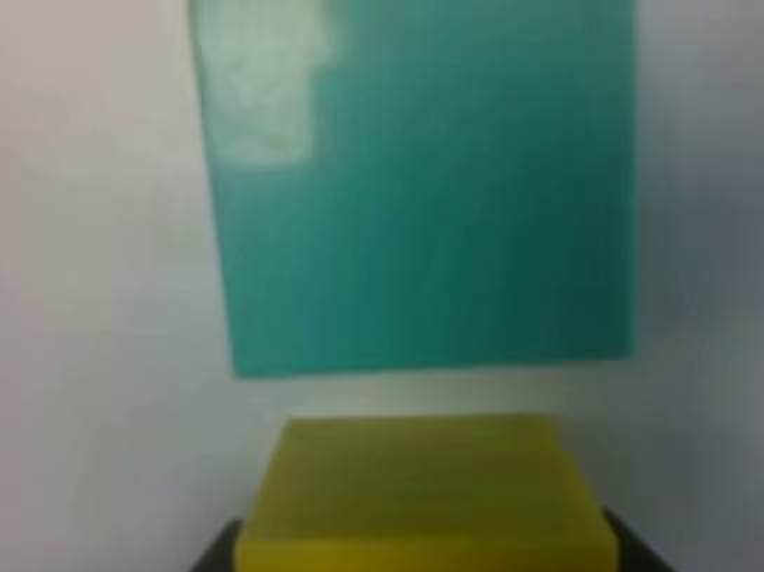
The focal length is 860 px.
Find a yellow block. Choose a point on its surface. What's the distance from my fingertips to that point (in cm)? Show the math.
Where the fingertips would meet: at (402, 552), depth ≈ 12.0 cm
Yellow block: at (412, 545), depth ≈ 9.3 cm
Forward = object depth - fingertip depth = 9.3 - 12.0 = -2.7 cm
Right of the fingertips ≈ 0.1 cm
Down from the fingertips ≈ -0.8 cm
Distance = sqrt(forward^2 + right^2 + down^2) = sqrt((-2.7)^2 + 0.1^2 + (-0.8)^2) = 2.8 cm
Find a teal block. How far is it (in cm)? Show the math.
Location: (468, 112)
Edge pixels: (212, 188), (632, 188)
Size in the image = 632 - 212 = 420 px
Real size ≈ 5.4 cm
Depth = focal length * real size / size in the image = 860 * 5.4 / 420 = 11.1 cm
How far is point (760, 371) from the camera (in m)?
0.117
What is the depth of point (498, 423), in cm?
12.0
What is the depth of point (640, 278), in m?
0.115
